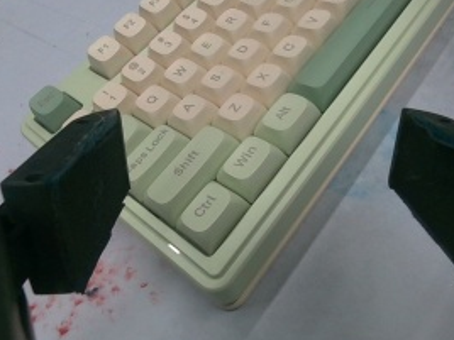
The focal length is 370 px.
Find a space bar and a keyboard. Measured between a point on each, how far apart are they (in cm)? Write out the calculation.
Space bar: at (324, 75), depth: about 14.7 cm
Keyboard: at (246, 70), depth: about 16.2 cm
Difference across the image: about 3.1 cm
Depth difference = 16.2 - 14.7 = 1.5 cm
Straight-line distance = sqrt(difference across the image^2 + depth difference^2) = sqrt(3.1^2 + 1.5^2) = 3.4 cm
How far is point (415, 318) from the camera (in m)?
0.117
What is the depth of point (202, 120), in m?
0.153
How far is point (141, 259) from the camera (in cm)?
15.6
